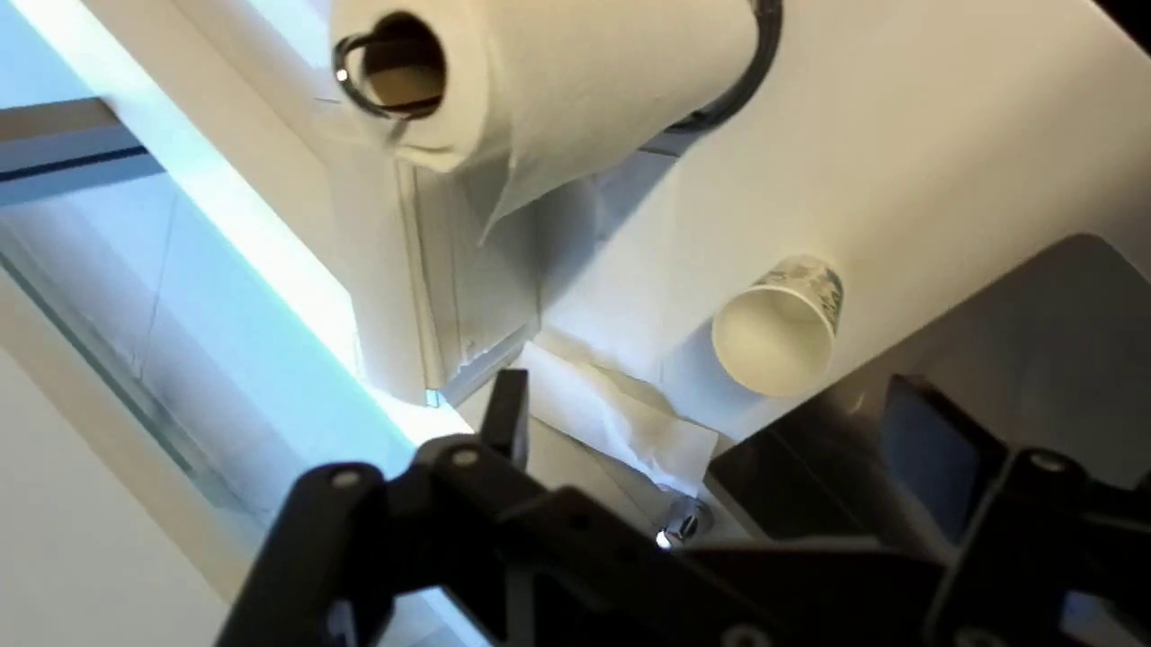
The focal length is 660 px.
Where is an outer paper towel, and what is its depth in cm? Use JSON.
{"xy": [665, 446], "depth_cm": 69.8}
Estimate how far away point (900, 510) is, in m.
0.809
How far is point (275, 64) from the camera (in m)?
0.783
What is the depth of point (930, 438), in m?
0.139
